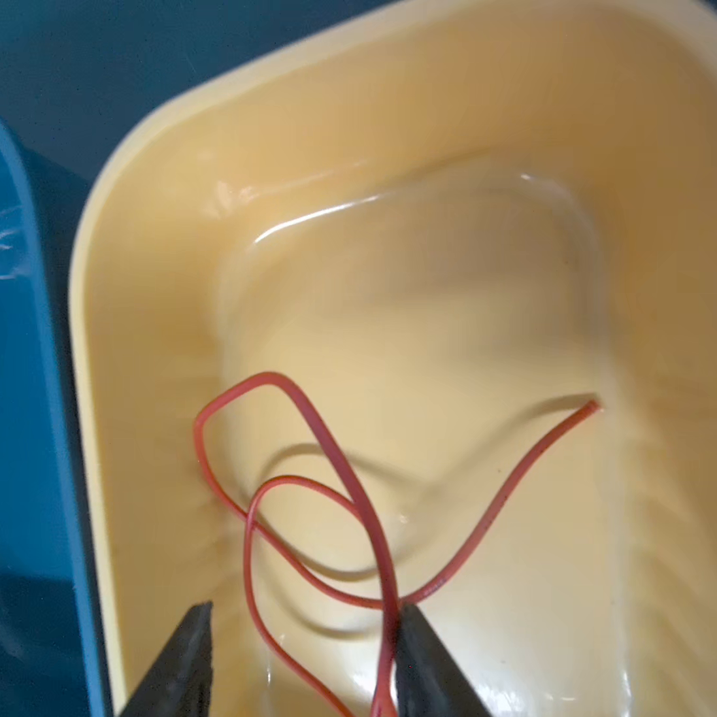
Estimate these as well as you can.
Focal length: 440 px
[request] how much do i slide the jaws over and up or down so they're lined up on the yellow tub near (474, 214)
I need it in cm.
[reply] Along its own axes, the gripper should go toward the yellow tub near (474, 214) by 5.8cm right and 6.8cm up.
[request] How much more forward travel do the fingers need to be level with the yellow tub near (474, 214)? I need it in cm.
[reply] Moving straight along its axis, the tool tip reaches the level of the yellow tub near (474, 214) after 8.8cm.
